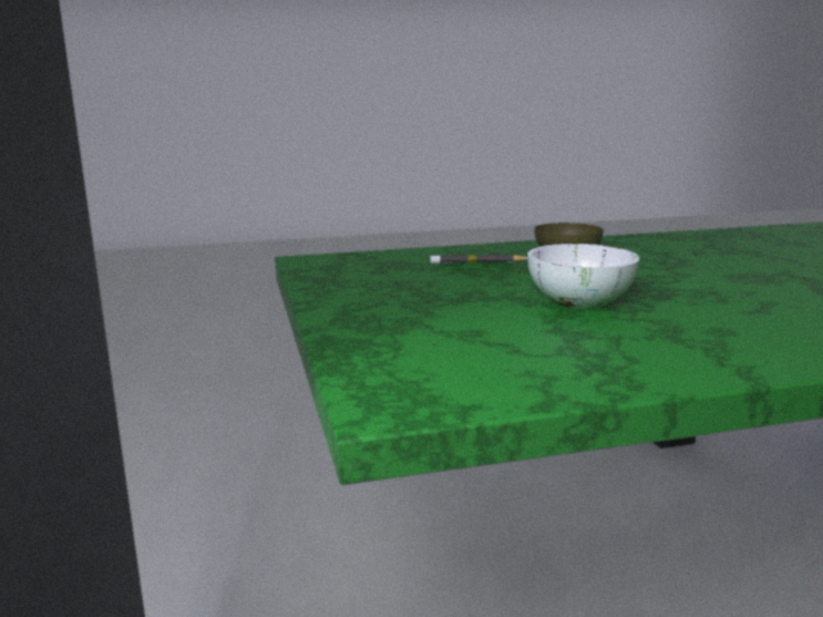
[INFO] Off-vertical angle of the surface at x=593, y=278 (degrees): 9
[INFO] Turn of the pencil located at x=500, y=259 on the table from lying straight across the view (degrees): 1
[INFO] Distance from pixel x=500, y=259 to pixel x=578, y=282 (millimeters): 216
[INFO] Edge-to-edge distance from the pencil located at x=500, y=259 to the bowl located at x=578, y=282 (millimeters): 122
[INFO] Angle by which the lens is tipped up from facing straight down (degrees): 73
